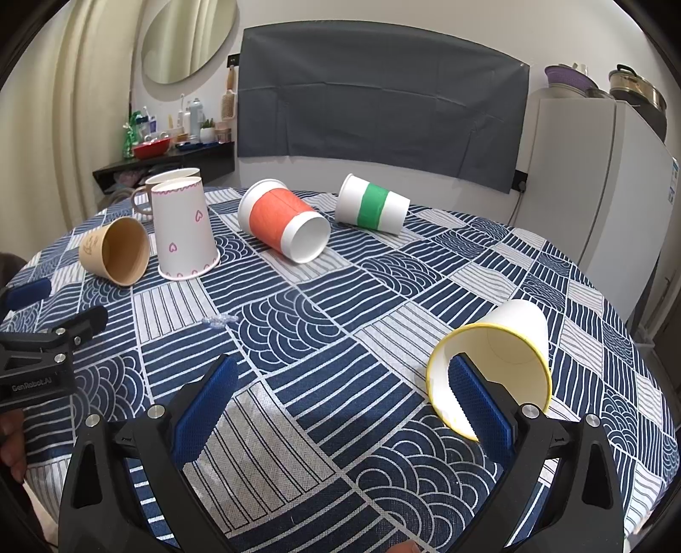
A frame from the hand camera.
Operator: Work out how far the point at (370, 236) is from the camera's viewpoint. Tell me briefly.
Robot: Estimated at 34.4 centimetres.
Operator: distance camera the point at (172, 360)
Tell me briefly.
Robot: About 15.2 centimetres.
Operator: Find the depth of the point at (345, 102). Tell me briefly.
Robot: Roughly 79.6 centimetres.
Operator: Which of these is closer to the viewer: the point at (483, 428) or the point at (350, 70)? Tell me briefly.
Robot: Looks like the point at (483, 428).
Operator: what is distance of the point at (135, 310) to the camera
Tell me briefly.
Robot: Depth: 18.5 centimetres.
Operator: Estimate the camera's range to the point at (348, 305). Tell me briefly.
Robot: Approximately 22.4 centimetres.
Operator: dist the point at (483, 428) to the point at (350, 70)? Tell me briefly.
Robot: About 105.5 centimetres.
